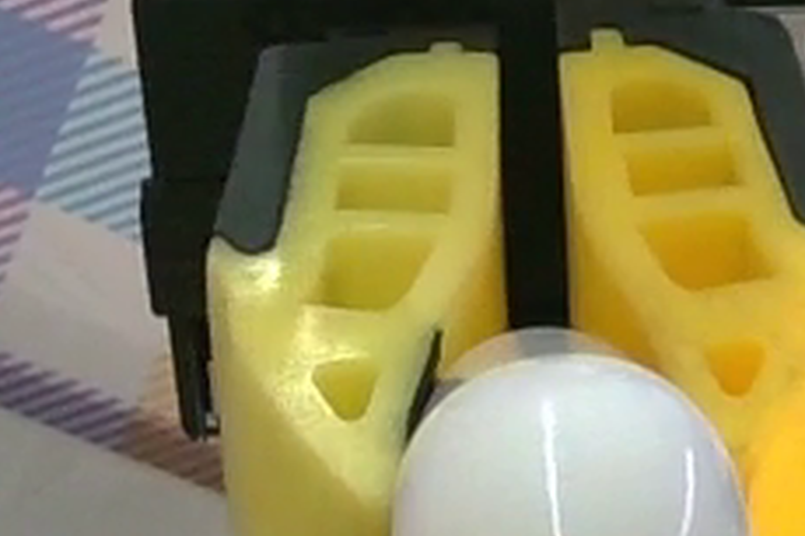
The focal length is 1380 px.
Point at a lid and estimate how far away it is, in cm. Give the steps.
Location: (568, 502)
Endpoints: (393, 504), (743, 504)
Size in pixels = 743 − 393 = 350 px
Real size ≈ 2.0 cm
Depth = focal length × real size ÷ size in pixels = 1380 × 2.0 ÷ 350 = 7.9 cm
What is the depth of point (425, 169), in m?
0.131
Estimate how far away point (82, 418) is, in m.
0.747
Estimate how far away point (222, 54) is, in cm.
16.6
